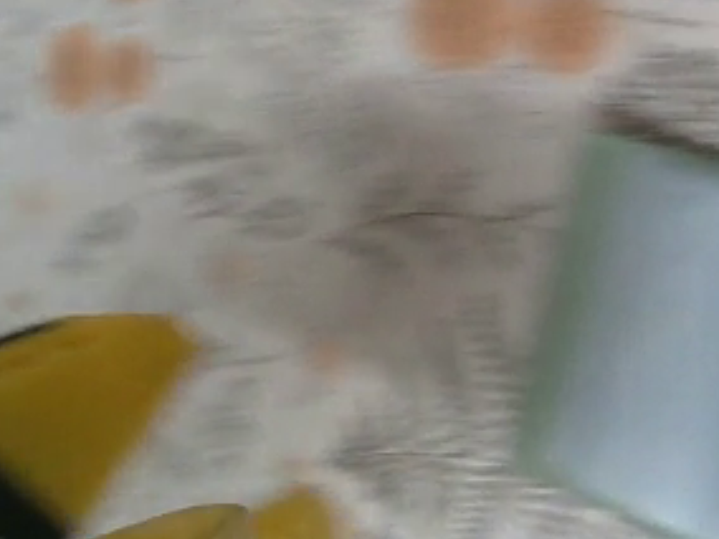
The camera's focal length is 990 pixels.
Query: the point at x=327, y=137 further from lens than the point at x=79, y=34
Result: no
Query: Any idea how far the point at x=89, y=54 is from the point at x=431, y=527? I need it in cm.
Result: 25.8 centimetres
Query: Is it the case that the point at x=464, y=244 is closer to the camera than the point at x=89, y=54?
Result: yes
